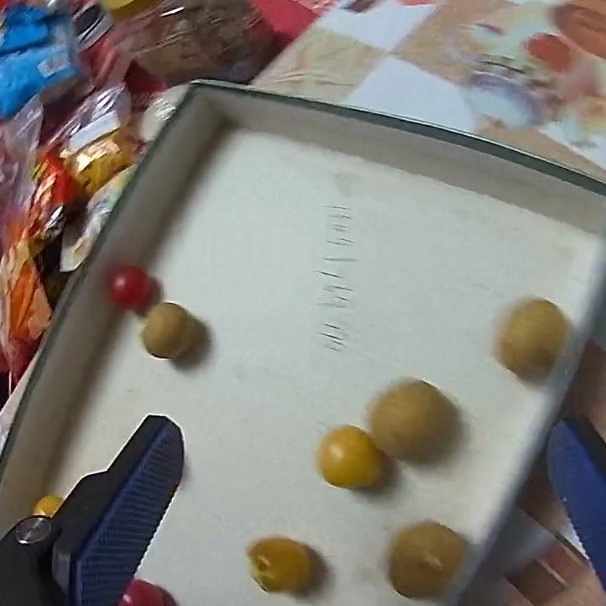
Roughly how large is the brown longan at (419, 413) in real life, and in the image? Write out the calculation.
True size ≈ 2.7 cm
Edges: (388, 454), (438, 390)
Apparent size = √((438 - 388)² + (454 - 390)²) = 81 px
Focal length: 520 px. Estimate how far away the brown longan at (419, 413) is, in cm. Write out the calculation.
Depth = focal length · true size / apparent size = 520 · 2.7 / 81 = 17.3 cm
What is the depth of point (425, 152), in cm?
20.0
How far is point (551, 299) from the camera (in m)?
0.183
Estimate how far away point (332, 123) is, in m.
0.214
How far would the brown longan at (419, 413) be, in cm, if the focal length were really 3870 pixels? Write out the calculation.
Depth = focal length · true size / apparent size = 3870 · 2.7 / 81 = 129.0 cm
